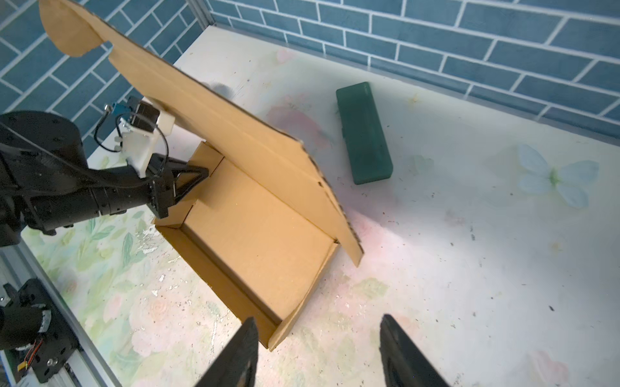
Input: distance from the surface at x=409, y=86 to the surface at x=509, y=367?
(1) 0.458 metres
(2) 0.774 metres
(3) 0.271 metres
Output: 1
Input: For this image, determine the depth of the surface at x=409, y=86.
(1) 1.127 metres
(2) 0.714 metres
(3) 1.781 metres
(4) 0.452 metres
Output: 4
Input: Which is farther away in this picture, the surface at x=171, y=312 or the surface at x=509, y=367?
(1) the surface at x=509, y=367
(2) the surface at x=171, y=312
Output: 2
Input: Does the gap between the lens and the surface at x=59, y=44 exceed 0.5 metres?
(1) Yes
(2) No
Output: 2
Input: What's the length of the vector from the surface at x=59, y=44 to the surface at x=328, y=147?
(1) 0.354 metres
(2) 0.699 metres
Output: 1
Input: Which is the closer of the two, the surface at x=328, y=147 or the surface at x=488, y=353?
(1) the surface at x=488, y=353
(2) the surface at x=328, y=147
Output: 1
